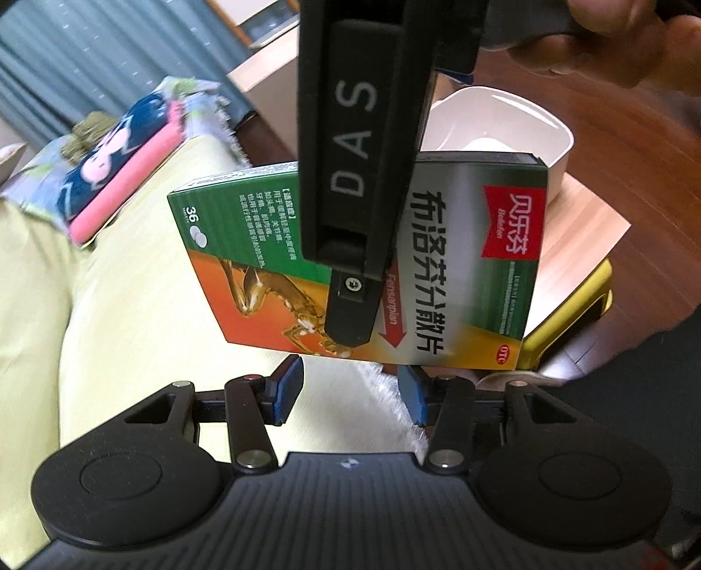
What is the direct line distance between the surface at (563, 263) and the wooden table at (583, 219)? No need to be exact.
Approximately 4 in
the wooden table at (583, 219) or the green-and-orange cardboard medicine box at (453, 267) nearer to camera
The green-and-orange cardboard medicine box
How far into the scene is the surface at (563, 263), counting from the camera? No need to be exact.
Approximately 16 in
